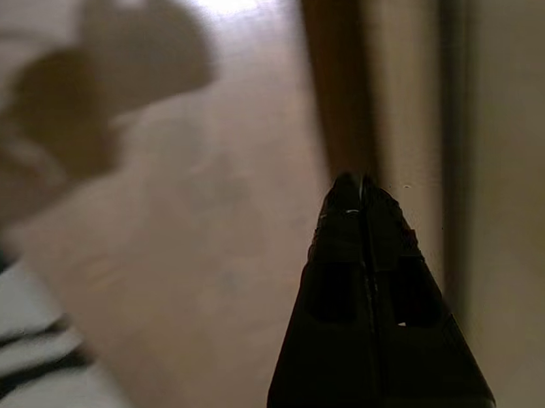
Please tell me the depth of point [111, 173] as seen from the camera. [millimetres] ~513 mm
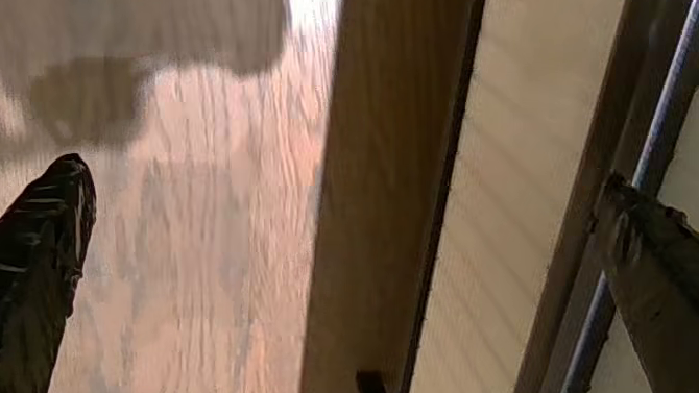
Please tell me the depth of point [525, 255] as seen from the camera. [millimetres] ~283 mm
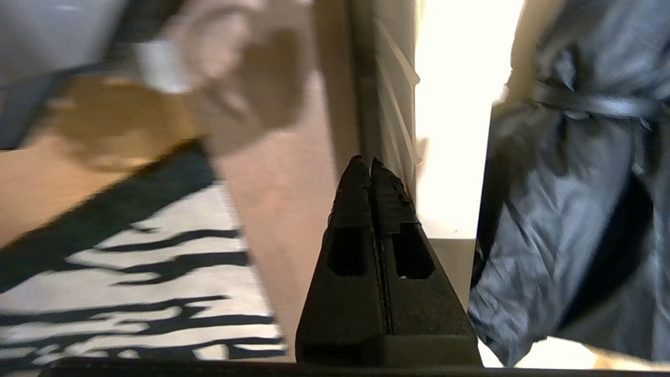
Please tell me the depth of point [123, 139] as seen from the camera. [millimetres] ~533 mm
